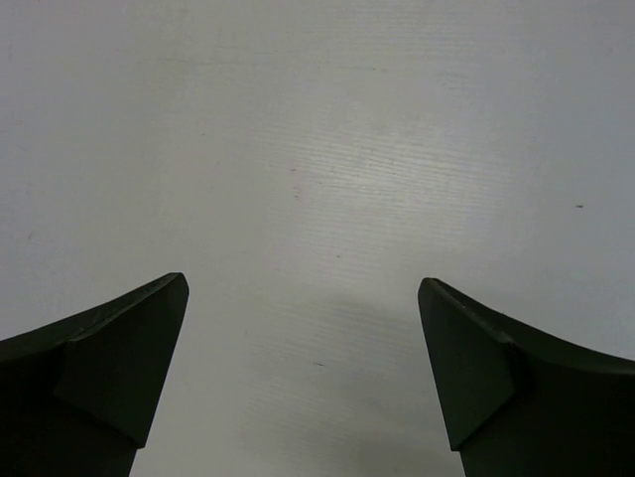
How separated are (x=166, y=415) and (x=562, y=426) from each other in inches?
12.69

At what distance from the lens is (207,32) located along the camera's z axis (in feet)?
1.137

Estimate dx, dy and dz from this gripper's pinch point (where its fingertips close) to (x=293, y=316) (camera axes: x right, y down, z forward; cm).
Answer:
(-1.3, 3.9, 15.0)

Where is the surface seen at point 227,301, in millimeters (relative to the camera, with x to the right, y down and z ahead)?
(-73, 46, 314)

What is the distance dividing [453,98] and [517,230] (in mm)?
106

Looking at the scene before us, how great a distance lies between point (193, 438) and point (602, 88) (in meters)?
0.396

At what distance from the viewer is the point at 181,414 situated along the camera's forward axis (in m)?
0.315

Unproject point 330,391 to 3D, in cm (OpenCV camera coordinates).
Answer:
(1.0, 10.8, 28.7)

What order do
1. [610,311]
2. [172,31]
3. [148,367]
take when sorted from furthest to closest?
[172,31]
[610,311]
[148,367]

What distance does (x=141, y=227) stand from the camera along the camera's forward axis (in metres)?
0.342

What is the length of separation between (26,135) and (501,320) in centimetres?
46.6

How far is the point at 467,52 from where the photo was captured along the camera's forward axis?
0.939 feet

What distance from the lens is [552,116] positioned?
267mm

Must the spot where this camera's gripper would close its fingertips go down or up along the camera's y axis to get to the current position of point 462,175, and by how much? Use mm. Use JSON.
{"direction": "up", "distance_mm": 66}

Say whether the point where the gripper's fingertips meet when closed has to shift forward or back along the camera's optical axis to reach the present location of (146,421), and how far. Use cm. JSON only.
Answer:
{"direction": "back", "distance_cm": 3.1}

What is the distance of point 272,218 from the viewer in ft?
1.022

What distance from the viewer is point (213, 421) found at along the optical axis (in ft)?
1.007

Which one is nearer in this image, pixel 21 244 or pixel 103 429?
pixel 103 429

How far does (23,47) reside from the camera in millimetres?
402

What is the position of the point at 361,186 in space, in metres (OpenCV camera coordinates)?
(0.033, -0.044, 0.296)

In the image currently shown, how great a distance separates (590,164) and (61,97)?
0.465 meters

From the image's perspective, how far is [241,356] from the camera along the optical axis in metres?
0.306

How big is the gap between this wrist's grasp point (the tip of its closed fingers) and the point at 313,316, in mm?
151

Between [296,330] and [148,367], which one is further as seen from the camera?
[296,330]

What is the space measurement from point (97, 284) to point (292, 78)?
25.0cm

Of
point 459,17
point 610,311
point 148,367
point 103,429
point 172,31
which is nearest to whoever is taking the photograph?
point 103,429
